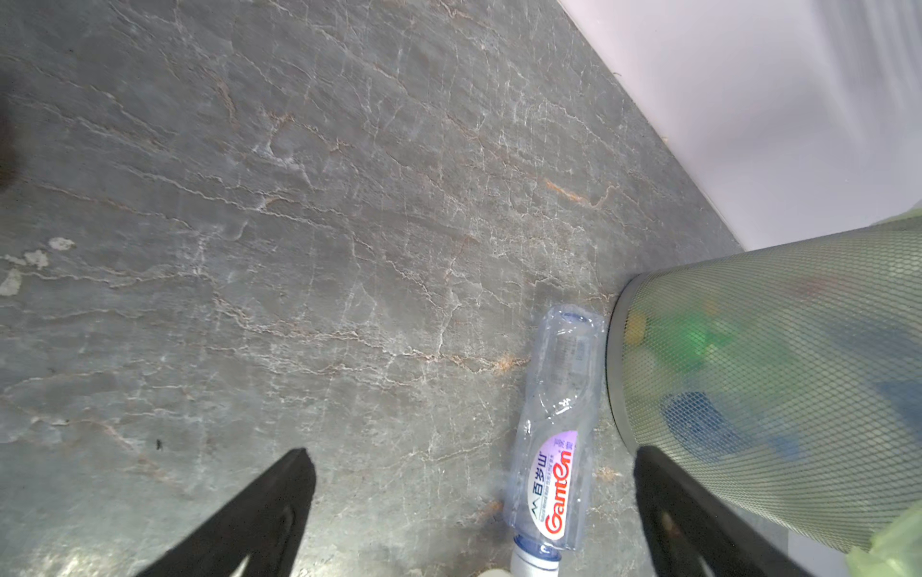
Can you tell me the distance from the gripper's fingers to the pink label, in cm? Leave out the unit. 15.2
